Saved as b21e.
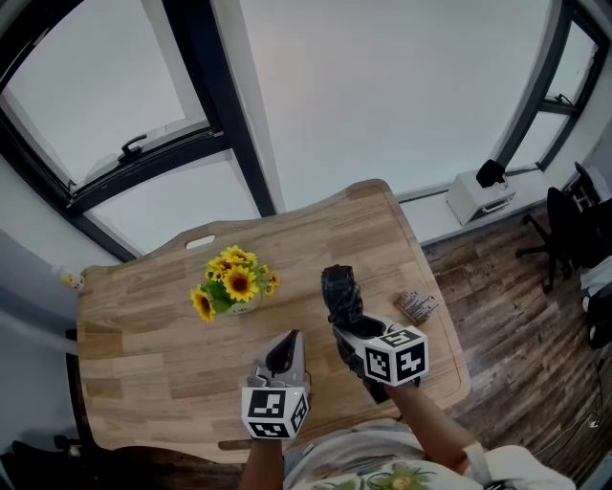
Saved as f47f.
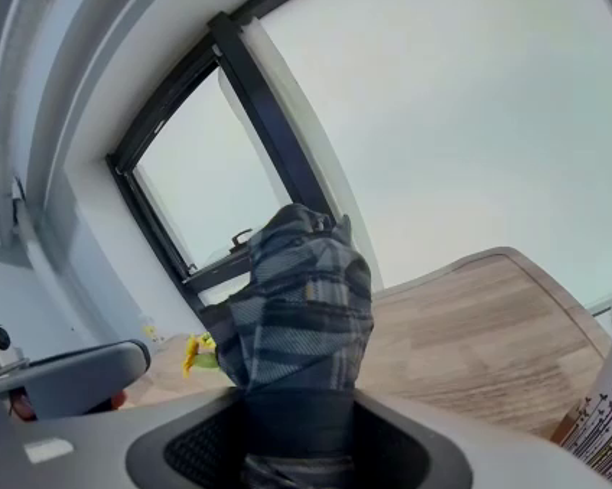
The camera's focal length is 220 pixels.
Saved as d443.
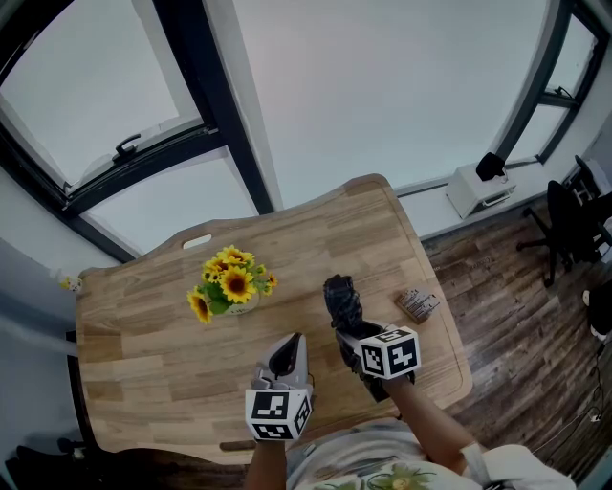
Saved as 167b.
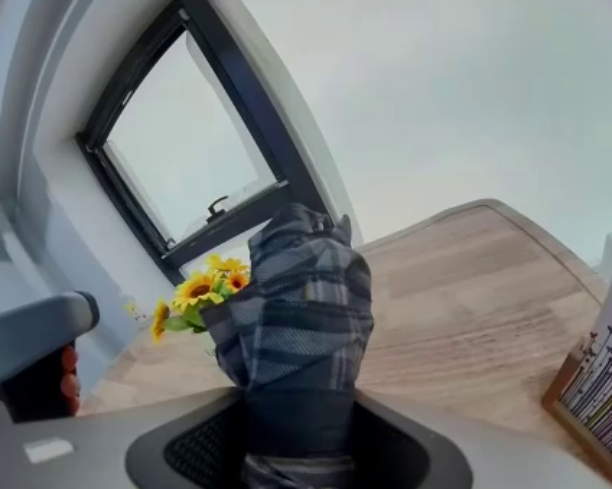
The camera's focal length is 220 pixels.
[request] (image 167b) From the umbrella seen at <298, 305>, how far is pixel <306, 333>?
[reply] 11 mm
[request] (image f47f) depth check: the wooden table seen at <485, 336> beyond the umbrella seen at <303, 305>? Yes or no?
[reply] Yes
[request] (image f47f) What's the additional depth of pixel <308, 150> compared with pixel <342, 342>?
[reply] 635 mm
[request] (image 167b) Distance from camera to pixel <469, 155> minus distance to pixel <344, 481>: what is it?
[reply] 569 mm
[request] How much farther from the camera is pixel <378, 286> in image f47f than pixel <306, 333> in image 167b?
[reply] 779 mm
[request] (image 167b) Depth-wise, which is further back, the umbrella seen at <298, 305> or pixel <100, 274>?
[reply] Pixel <100, 274>
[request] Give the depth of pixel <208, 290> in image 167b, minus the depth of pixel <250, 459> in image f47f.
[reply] 249 mm
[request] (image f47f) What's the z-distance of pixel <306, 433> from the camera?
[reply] 66 mm
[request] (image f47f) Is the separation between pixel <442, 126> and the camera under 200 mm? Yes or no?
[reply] No
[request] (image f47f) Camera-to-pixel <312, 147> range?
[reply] 755 mm
